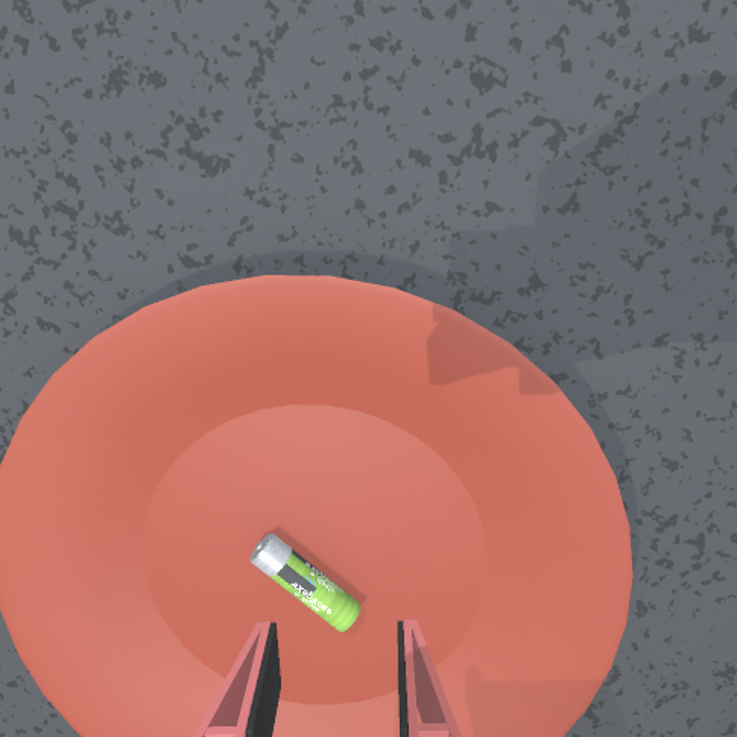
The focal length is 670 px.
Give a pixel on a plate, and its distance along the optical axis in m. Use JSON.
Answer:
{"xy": [351, 483], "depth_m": 0.275}

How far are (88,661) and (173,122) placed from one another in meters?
0.228

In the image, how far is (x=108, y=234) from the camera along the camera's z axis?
254 mm

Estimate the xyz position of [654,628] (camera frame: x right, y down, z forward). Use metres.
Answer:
(0.127, 0.115, 0.293)

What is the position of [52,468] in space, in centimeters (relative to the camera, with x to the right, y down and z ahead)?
(-12.3, 3.9, 26.5)

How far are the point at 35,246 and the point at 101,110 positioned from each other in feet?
0.188

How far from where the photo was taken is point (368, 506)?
0.910 ft

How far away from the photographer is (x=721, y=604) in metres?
0.287

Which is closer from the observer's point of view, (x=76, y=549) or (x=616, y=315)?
(x=616, y=315)

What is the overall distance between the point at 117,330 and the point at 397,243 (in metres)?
0.105

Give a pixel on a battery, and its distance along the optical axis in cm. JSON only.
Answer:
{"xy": [306, 582], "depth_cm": 27.4}

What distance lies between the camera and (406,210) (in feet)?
0.806

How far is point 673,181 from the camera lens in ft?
0.780

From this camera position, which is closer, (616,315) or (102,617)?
(616,315)

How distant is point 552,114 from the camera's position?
0.234 metres

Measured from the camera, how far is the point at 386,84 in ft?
0.766

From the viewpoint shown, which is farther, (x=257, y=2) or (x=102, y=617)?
(x=102, y=617)

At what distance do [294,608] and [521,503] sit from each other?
11.1cm

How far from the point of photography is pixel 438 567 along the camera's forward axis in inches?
11.19
